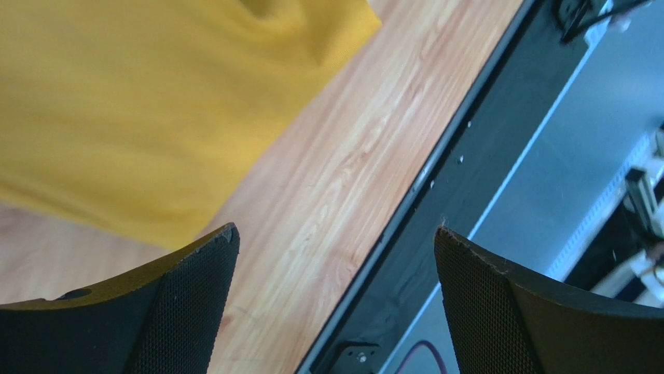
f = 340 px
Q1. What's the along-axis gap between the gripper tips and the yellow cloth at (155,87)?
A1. Approx. 3.2 in.

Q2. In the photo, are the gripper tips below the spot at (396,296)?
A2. No.

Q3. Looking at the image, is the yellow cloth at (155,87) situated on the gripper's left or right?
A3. The answer is left.

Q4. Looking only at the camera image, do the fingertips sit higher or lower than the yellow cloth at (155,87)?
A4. In the camera image, the fingertips appear lower than the yellow cloth at (155,87).

